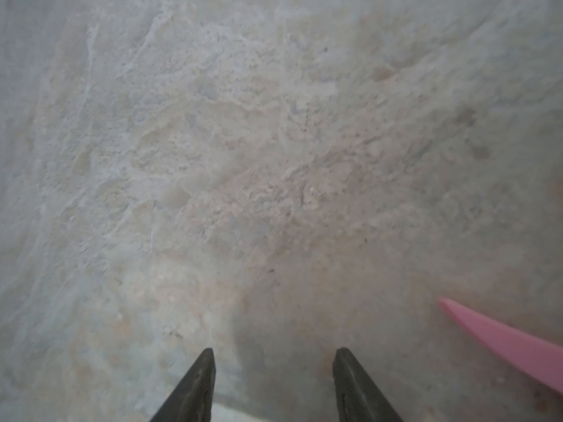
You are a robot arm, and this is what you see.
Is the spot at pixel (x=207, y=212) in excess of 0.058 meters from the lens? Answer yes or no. Yes
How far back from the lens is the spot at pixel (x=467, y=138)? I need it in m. The depth is 0.089 meters.
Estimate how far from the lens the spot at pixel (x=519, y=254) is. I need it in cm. 8.1 centimeters from the camera.
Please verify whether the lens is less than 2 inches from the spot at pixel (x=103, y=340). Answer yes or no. No
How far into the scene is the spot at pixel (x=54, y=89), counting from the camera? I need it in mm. About 158 millimeters from the camera.
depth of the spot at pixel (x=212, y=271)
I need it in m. I'd say 0.115 meters.
